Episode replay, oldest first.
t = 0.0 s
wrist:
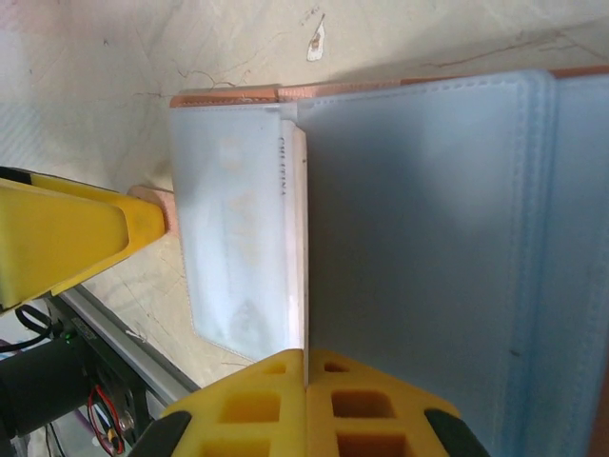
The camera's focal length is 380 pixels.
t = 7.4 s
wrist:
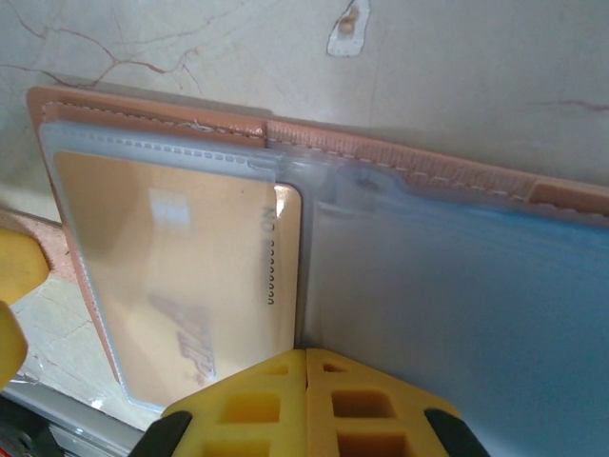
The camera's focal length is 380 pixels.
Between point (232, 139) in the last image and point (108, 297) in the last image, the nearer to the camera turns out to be point (232, 139) in the last image.
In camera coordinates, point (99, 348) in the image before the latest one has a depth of 30 centimetres.
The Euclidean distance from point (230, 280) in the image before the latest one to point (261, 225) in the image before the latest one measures 3 centimetres.
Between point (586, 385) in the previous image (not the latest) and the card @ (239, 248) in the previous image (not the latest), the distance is 10 centimetres.
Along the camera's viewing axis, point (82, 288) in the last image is 12 centimetres out.
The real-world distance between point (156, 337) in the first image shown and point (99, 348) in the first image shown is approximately 11 centimetres.
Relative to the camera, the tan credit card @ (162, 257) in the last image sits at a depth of 9 centimetres.
